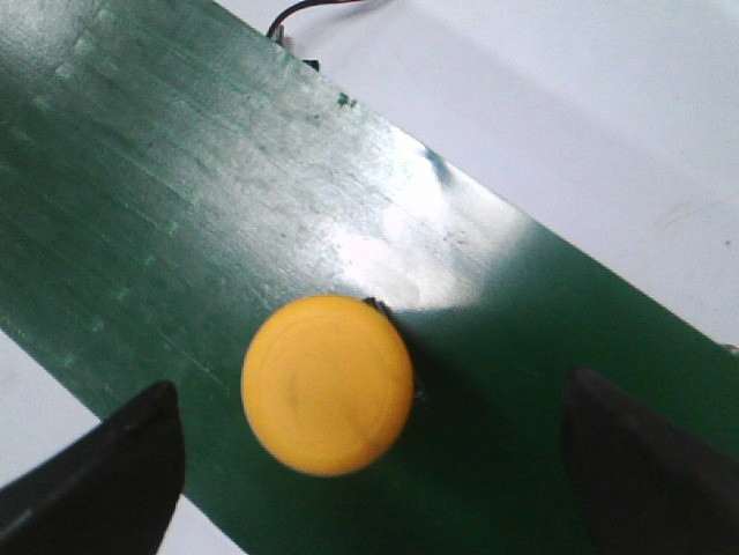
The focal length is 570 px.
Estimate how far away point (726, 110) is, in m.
0.26
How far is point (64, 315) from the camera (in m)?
0.21
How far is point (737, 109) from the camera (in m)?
0.26
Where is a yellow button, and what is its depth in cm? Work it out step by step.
Position in the image: (327, 378)
Opposite edges: (320, 296), (334, 474)
Size in the image = √((334 - 320)² + (474 - 296)²) = 179 px
Real size ≈ 3.9 cm
Distance from the camera = focal length · real size / size in the image = 570 · 3.9 / 179 = 12.4 cm
